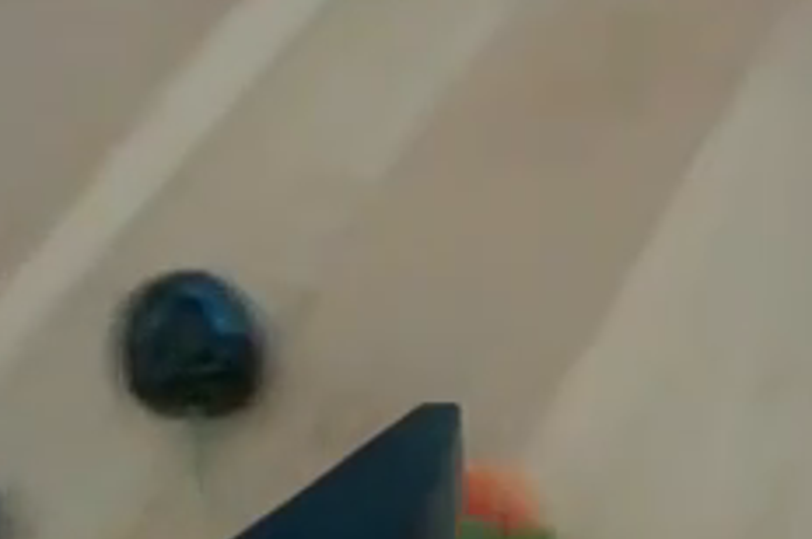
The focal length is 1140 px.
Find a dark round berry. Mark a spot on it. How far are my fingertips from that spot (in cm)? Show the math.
Where the fingertips would meet: at (626, 459), depth ≈ 11.0 cm
Dark round berry: at (187, 320), depth ≈ 17.6 cm
Forward = object depth - fingertip depth = 17.6 - 11.0 = 6.6 cm
Right of the fingertips ≈ -6.2 cm
Down from the fingertips ≈ -1.0 cm
Distance = √(forward² + right² + down²) = √(6.6² + (-6.2)² + (-1.0)²) = 9.1 cm
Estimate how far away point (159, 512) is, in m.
0.180
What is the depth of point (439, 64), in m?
0.217
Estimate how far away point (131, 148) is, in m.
0.204
